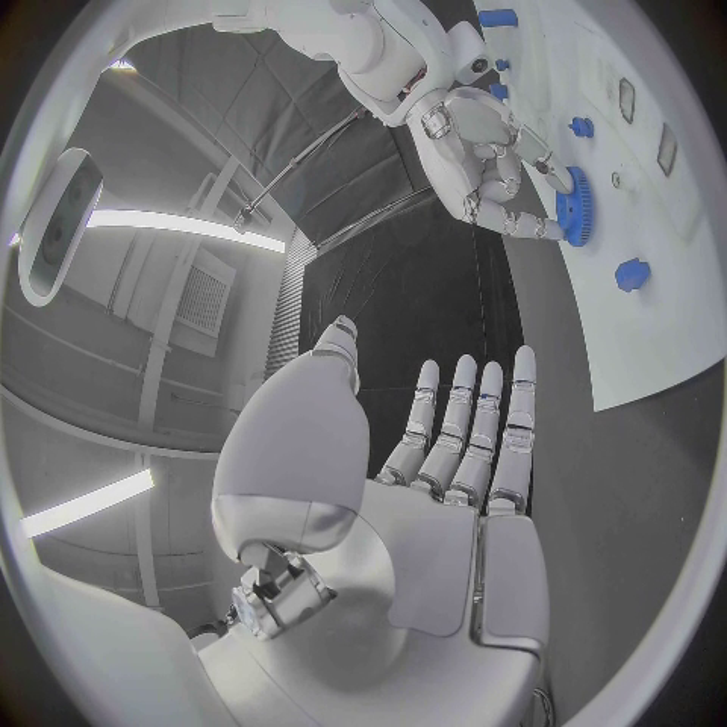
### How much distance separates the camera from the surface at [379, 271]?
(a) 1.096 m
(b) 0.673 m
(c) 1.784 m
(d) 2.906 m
(a)

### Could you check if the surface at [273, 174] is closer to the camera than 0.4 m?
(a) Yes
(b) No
(b)

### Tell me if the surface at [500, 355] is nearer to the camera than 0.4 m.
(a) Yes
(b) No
(b)

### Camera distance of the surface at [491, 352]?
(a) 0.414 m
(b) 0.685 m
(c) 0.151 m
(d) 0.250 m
(b)

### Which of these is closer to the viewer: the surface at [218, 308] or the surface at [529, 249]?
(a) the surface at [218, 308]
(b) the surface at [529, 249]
(b)

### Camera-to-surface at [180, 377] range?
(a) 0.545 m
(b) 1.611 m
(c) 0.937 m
(b)

